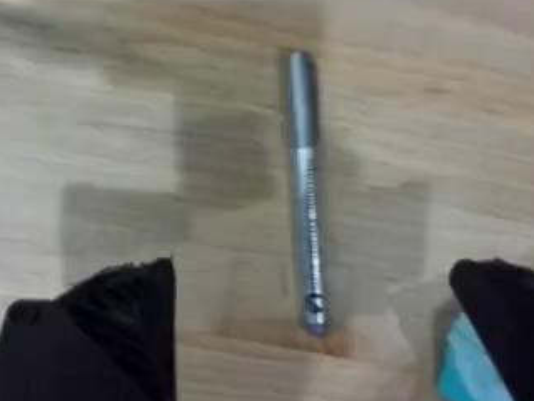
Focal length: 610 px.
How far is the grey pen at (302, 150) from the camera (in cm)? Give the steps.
Actual size ≈ 14.1 cm
Edges: (298, 50), (311, 334)
Size in pixels = √((311 − 298)² + (334 − 50)²) = 284 px
Depth = focal length × actual size ÷ size in pixels = 610 × 14.1 ÷ 284 = 30.3 cm
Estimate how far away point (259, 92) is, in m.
0.296
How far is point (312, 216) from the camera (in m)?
0.303
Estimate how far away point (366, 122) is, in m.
0.304
